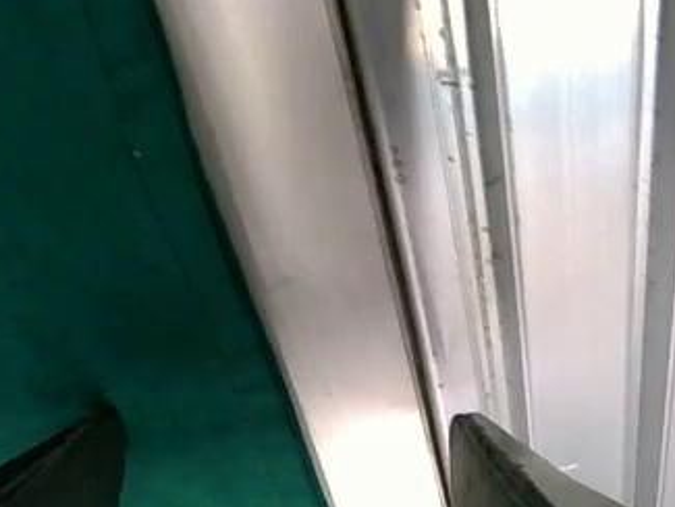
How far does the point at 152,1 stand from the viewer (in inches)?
4.14

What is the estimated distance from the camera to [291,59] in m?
0.113

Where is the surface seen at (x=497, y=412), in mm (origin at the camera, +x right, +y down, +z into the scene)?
(32, 32, 162)

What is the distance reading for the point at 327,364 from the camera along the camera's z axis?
0.147m

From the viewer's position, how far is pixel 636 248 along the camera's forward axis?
0.142 m

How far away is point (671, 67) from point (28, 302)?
0.104m

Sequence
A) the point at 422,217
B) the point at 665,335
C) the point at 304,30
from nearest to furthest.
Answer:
the point at 304,30 → the point at 422,217 → the point at 665,335

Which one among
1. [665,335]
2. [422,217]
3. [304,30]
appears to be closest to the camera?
[304,30]

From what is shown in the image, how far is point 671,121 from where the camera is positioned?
0.128 m

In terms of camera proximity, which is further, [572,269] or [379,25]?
[572,269]

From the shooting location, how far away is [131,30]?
0.107 metres

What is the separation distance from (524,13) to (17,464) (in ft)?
0.304

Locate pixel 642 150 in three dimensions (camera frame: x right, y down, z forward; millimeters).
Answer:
(48, -16, 131)

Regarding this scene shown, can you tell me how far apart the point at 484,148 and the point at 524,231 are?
1.8 cm

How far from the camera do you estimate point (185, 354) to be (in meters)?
0.139

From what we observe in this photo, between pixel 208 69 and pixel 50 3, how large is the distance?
0.021m

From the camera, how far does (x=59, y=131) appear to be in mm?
112

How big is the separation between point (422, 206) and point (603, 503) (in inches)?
2.11

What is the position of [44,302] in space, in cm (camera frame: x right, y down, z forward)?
(-4.7, 0.8, 12.8)

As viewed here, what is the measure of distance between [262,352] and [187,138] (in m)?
0.042

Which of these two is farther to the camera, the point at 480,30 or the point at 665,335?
the point at 665,335

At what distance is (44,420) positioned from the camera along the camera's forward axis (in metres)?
0.142

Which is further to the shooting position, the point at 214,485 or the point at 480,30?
the point at 214,485
